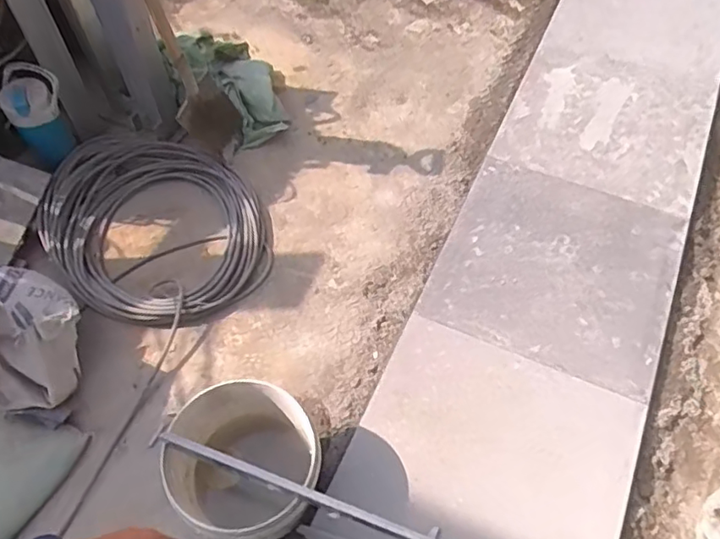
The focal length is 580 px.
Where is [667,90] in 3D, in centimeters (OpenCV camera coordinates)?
(103.0, -60.0, 199.1)

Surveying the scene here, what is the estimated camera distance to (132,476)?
4.725 ft

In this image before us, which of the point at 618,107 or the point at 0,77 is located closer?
the point at 0,77

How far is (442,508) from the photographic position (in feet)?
4.21

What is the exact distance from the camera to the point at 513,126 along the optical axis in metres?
1.91

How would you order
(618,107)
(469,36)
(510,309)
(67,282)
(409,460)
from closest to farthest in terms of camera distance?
(409,460), (510,309), (67,282), (618,107), (469,36)

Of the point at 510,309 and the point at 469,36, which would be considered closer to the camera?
the point at 510,309

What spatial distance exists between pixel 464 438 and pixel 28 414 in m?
1.07

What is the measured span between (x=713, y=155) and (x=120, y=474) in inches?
78.69

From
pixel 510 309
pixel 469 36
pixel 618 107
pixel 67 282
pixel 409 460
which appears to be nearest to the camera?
pixel 409 460

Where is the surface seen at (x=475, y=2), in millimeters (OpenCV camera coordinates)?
(485, -1128, 2502)

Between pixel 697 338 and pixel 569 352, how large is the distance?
369 mm

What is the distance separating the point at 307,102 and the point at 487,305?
42.28 inches

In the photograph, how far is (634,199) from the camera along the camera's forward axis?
67.82 inches

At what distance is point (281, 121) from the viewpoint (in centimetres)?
204.4

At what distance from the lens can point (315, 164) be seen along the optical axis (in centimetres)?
197.3

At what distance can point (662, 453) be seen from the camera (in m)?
1.39

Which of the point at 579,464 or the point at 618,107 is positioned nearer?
the point at 579,464

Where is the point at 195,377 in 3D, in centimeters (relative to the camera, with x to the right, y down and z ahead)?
(-44.5, 29.2, 156.3)

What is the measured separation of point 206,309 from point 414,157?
84.5cm

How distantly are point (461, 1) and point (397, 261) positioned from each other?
1.40 meters

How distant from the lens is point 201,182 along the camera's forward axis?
186.7 centimetres

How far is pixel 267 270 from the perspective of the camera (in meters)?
1.73
